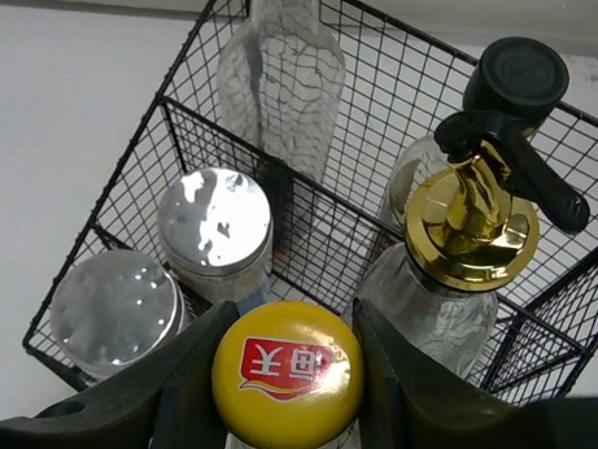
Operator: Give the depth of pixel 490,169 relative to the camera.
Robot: 0.132 m
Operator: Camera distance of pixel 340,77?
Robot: 0.257 m
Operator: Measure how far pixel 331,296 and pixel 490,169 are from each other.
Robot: 0.306 m
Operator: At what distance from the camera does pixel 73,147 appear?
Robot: 0.501 m
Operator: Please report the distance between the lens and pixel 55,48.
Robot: 0.561 m
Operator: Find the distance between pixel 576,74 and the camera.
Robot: 0.567 m
